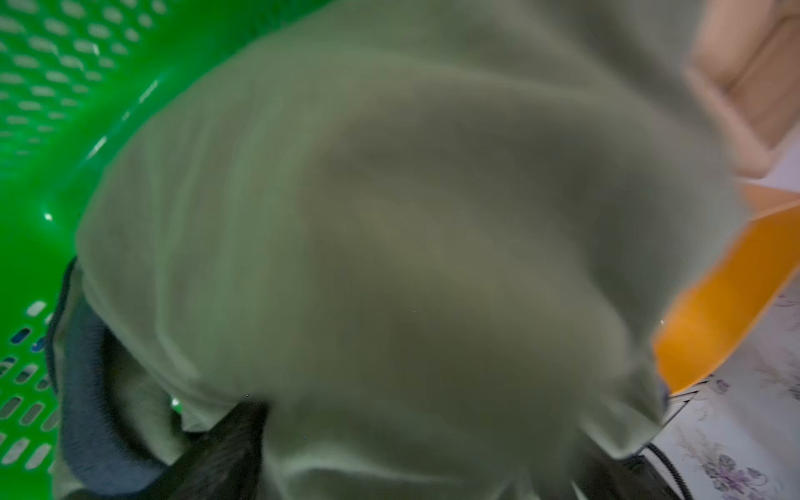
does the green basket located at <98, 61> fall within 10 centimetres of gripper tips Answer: nope
